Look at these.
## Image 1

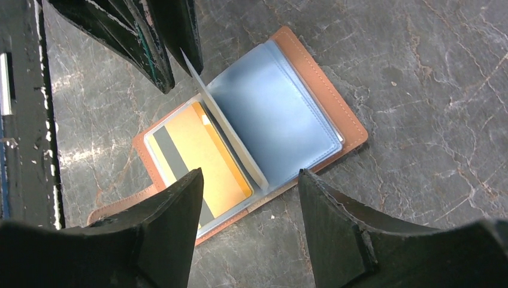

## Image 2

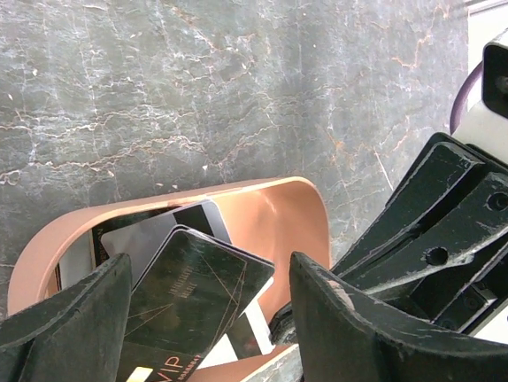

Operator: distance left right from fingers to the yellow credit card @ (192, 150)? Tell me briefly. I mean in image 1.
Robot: Close to 1.8 inches left.
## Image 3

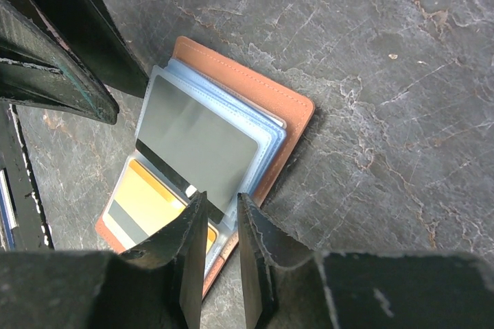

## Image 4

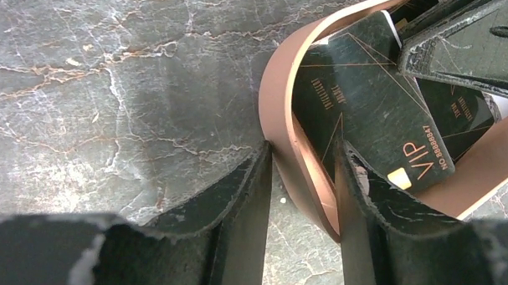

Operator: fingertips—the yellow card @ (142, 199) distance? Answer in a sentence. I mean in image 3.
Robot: The fingertips are 2.9 inches from the yellow card @ (142, 199).
